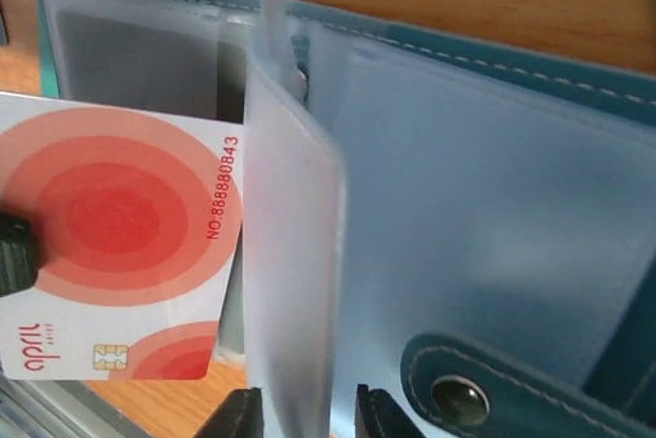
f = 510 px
### How far should the end effector advance along its axis to be level with the red-and-white card at <118, 238>? Give it in mm. Leave out the unit.
28

### I need to point straight at the red-and-white card at <118, 238>. How much left/right, how much up/down? Give it in mm.
left by 42, up by 23

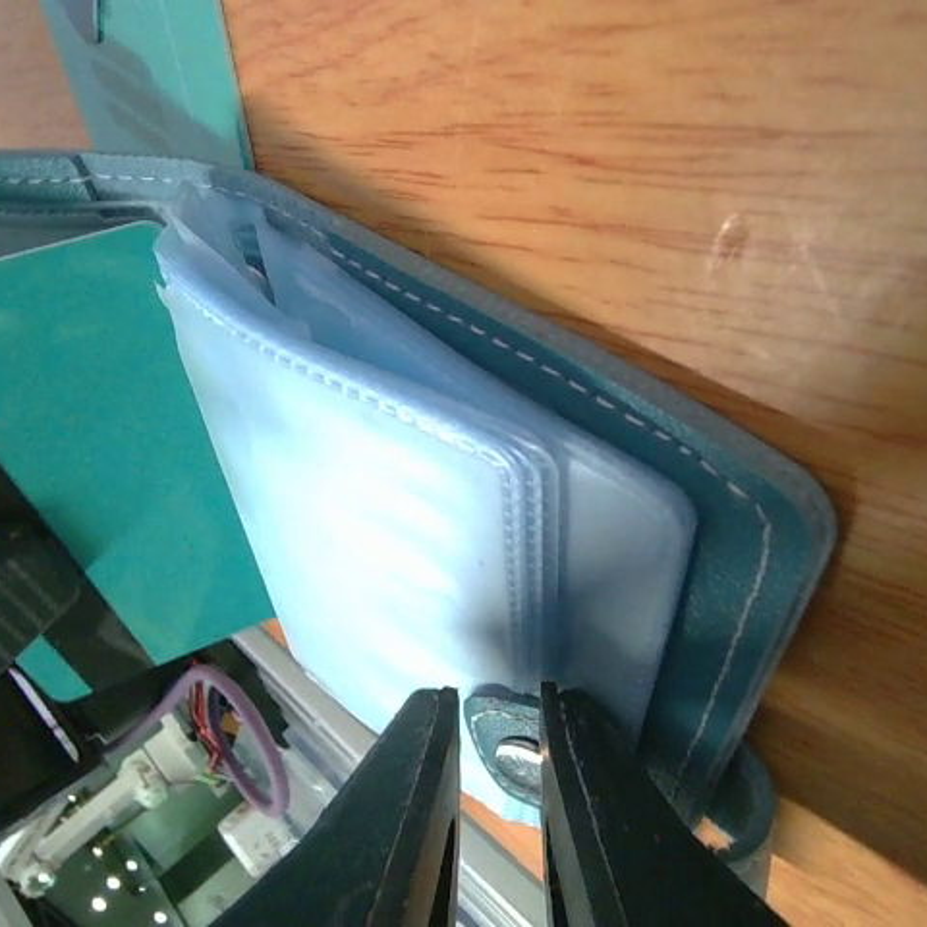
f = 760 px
### How far should the end effector advance along its axis to be level with the teal card at <68, 435>? Give it in mm. Leave out the unit.
29

### I need to point straight at the teal card at <68, 435>. How much left/right, how much up/down? Give it in mm.
left by 64, up by 27

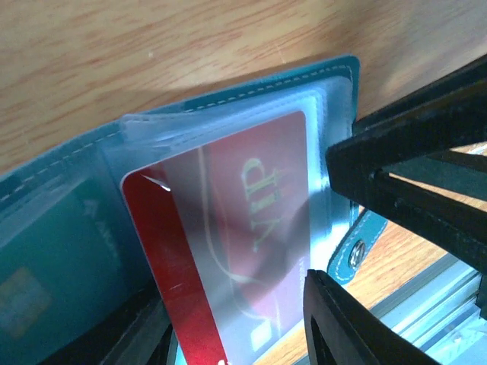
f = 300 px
### How far should the end effector advance along its axis to be level with the open card holder at <229, 92>? Give it in mm. Leave out the unit.
14

### I need to point straight at the open card holder at <229, 92>. How much left/right, how much up/down? Give it in mm.
left by 4, up by 58

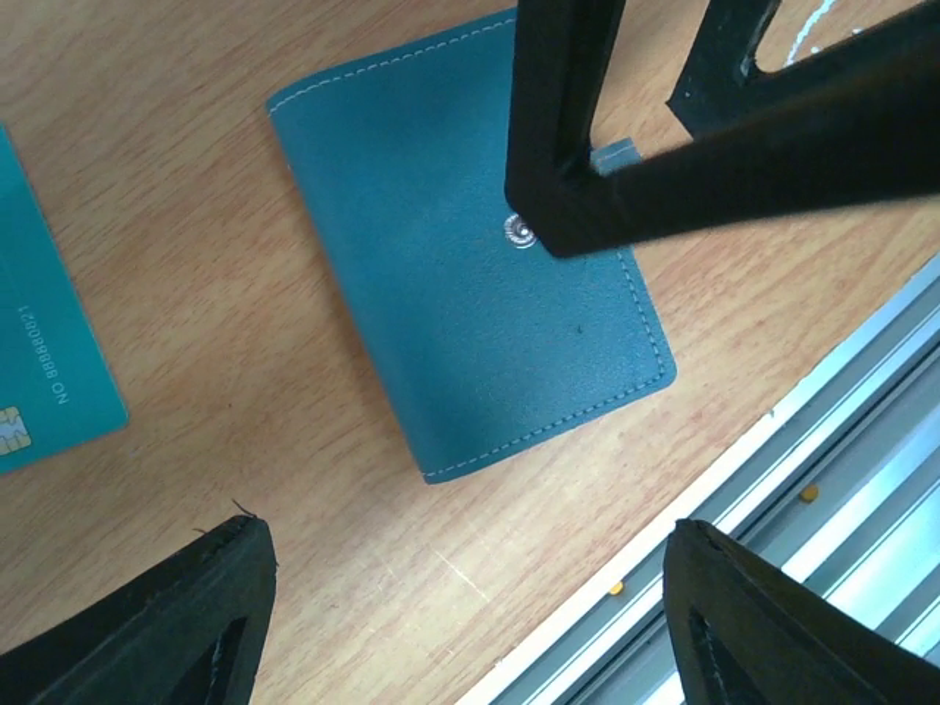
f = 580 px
### How far should the end effector advance along its axis to be level with the rail at <837, 470>? Give it in mm. Leave out the unit.
84

### I need to point straight at the card holder at <442, 294>. How much left/right, how much up/down? Give it in mm.
left by 7, up by 22

